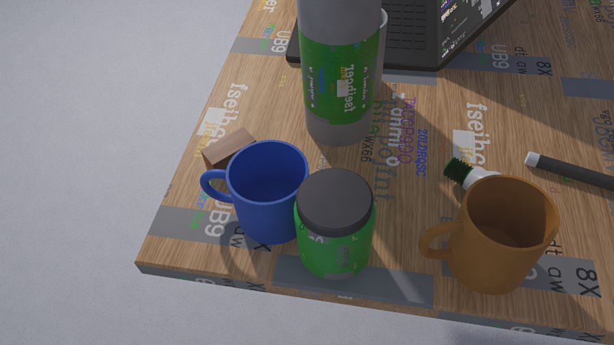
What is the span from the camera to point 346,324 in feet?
4.05

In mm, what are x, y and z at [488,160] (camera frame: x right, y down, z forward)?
(220, -15, 561)

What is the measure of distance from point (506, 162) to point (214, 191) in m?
0.35

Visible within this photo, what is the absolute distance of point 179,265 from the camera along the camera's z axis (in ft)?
1.62

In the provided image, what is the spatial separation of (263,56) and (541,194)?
0.45 metres

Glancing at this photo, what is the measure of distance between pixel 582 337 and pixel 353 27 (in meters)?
0.37

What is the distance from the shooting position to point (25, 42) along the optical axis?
2.12 m

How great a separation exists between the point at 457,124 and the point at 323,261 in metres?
0.28

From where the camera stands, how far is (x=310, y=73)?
0.51 metres

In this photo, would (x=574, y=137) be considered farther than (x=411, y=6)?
No

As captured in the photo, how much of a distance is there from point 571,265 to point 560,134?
0.19 metres

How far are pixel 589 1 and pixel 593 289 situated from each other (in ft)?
1.74

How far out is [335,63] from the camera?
483mm

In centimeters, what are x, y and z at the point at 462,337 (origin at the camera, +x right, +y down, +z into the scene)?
(40.5, 42.8, 119.9)

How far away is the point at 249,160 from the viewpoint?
50.7cm

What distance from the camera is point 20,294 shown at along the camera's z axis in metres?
1.34

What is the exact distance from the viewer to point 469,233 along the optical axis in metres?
0.41

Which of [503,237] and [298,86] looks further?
[298,86]

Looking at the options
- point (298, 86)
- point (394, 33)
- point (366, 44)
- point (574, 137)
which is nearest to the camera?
point (366, 44)

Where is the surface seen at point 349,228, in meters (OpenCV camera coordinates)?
(0.036, 0.048, 0.400)

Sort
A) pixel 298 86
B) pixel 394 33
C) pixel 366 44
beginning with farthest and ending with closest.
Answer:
1. pixel 394 33
2. pixel 298 86
3. pixel 366 44

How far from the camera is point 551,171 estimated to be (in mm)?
538
